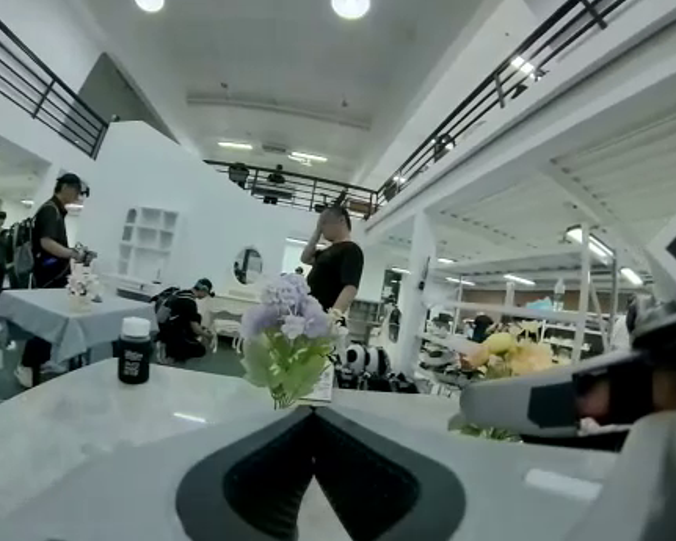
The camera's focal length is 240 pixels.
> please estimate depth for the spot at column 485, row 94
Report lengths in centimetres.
238 cm
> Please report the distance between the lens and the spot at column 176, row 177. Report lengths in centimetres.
324 cm
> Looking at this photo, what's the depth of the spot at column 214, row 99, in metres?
5.42 m
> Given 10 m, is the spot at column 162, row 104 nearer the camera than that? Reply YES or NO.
YES
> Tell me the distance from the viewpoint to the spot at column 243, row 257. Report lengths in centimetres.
353 cm
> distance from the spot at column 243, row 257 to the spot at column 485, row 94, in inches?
159 in
